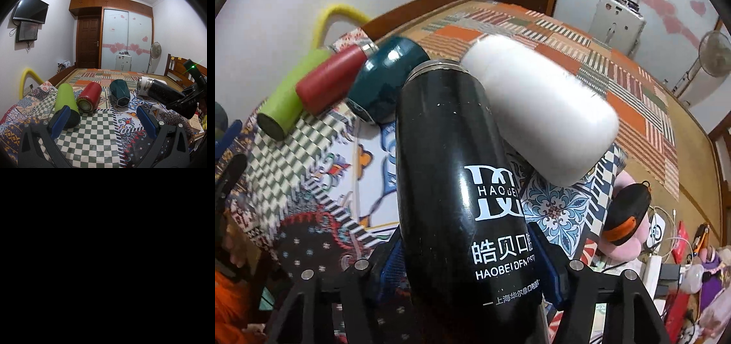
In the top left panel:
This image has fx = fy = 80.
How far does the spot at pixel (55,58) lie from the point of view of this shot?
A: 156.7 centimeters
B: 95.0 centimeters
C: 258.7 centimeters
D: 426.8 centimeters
A

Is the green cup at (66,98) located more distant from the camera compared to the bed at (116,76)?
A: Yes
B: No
B

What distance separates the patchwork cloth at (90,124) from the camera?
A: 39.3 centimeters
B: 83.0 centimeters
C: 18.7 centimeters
C

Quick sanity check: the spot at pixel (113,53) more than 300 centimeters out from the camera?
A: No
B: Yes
A

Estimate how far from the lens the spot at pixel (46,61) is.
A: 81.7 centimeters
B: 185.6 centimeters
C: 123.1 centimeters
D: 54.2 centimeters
C

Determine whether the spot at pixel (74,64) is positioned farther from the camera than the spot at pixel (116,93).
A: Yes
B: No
A

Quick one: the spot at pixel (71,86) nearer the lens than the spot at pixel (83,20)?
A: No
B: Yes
B

